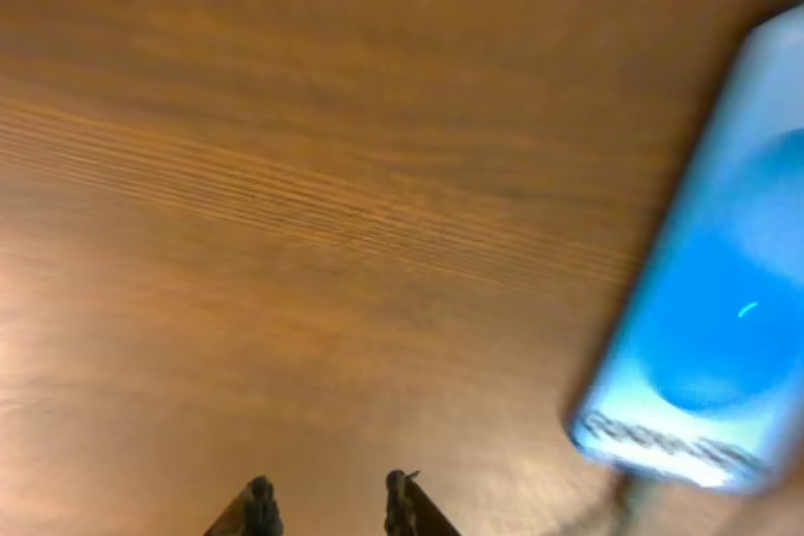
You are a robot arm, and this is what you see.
Do I correct left or right to get aligned with the phone?
1: left 2: right
2: right

How far is the phone beyond where the jaws currently end, along the gripper axis?
1: 0.839 m 2: 0.092 m 3: 0.192 m 4: 0.401 m
2: 0.092 m

